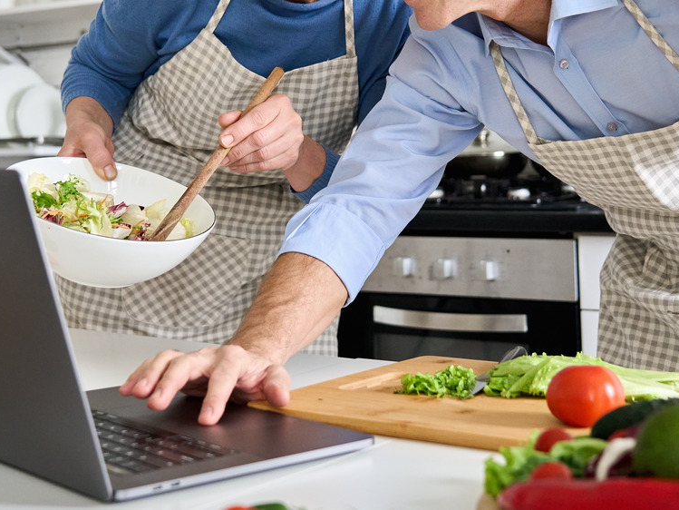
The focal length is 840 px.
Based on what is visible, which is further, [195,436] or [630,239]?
[630,239]

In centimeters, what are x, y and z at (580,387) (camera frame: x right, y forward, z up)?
(21, 73, -12)

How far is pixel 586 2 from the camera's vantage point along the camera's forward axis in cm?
105

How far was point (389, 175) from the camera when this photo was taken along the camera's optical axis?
1212mm

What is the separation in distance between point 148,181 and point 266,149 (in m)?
0.24

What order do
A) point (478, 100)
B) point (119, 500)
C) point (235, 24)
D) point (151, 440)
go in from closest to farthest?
point (119, 500), point (151, 440), point (478, 100), point (235, 24)

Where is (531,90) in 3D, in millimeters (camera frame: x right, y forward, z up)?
(273, 1190, 234)

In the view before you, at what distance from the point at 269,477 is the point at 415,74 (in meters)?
0.72

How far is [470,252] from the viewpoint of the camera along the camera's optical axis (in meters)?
2.08

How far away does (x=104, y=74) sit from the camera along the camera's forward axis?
1617 millimetres

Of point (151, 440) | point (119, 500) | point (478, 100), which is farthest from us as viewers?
point (478, 100)

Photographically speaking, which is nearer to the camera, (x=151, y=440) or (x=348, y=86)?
(x=151, y=440)

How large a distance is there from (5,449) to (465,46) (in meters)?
0.81

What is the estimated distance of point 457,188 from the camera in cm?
238

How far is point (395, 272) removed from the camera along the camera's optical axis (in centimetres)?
220

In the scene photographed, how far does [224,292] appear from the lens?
1572 mm

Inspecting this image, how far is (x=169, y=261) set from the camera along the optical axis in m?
1.11

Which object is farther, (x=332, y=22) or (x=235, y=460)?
(x=332, y=22)

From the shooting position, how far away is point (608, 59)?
1.10 metres

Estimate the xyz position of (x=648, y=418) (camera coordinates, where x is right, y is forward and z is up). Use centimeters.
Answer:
(16, 43, -8)

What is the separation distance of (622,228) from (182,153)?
807 mm

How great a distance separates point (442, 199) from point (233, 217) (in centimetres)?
78

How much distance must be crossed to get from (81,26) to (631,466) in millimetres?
3101
